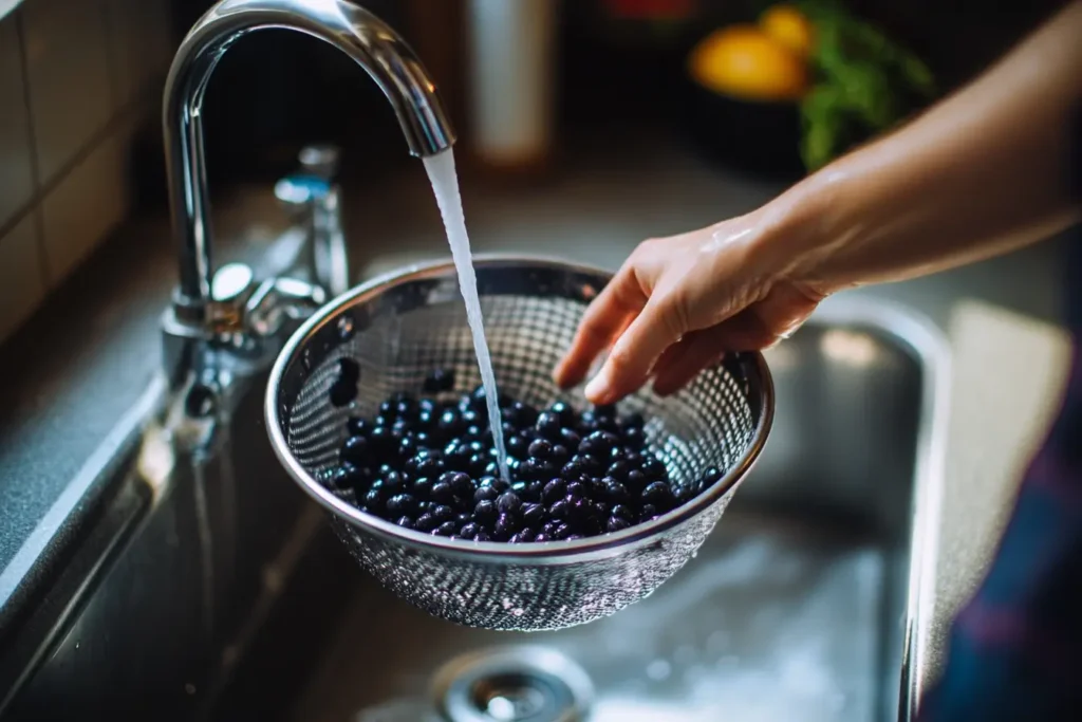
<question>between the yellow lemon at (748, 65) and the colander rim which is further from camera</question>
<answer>yellow lemon</answer>
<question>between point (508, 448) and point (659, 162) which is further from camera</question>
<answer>point (659, 162)</answer>
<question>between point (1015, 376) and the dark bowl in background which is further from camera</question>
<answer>dark bowl in background</answer>
